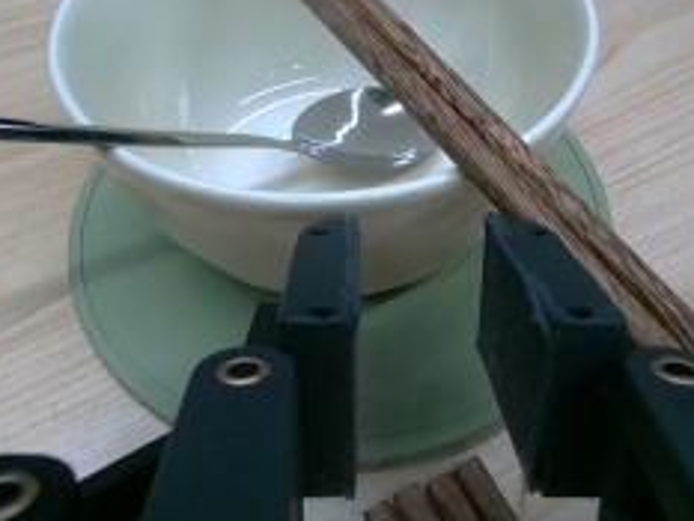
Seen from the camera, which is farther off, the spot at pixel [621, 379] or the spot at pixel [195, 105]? spot at pixel [195, 105]
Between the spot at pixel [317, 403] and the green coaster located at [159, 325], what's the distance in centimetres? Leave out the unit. 12.6
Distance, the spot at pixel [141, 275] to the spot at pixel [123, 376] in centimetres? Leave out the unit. 3.4
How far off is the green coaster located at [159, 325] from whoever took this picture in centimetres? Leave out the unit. 19.1
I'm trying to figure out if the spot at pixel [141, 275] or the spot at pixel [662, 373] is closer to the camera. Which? spot at pixel [662, 373]
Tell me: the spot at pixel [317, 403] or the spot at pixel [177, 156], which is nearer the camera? spot at pixel [317, 403]
